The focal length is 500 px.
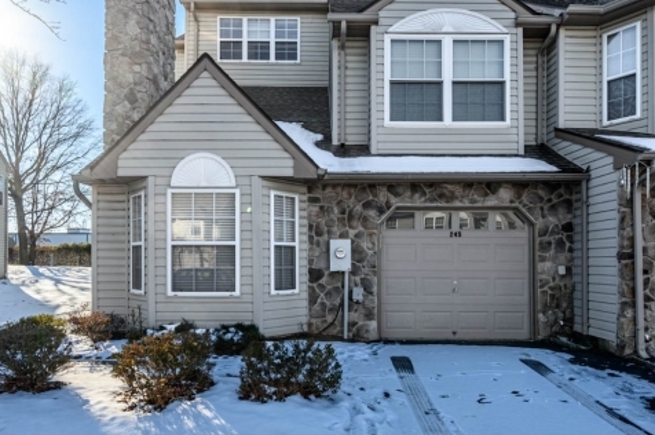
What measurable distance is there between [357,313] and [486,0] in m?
6.52

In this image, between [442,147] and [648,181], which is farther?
[442,147]

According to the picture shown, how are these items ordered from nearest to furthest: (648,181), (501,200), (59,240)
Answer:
(648,181) < (501,200) < (59,240)

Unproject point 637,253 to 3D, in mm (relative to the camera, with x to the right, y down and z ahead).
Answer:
(4876, 591, 7757)

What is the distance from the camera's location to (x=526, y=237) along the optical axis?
30.5ft

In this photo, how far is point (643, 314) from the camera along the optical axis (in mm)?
7734

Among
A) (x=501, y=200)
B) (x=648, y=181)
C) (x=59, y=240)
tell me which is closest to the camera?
(x=648, y=181)

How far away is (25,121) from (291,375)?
3125cm

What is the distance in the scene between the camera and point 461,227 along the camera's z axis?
9.34 m

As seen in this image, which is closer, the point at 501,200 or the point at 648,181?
the point at 648,181

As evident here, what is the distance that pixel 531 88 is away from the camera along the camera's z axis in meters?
10.5

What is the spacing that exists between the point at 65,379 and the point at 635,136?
1000cm

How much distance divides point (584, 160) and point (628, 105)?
1.70m

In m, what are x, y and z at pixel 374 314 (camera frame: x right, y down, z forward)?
(0.88, 1.83, 9.13)

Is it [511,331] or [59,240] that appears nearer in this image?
[511,331]

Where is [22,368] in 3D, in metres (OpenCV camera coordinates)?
(-3.34, 1.66, 5.33)

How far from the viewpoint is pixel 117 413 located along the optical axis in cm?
474

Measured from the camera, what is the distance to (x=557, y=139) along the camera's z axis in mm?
9849

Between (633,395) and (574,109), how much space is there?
602cm

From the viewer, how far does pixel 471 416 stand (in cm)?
510

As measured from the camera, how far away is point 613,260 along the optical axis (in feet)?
26.4

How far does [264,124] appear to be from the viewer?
8454 mm

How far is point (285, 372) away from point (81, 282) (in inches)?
703
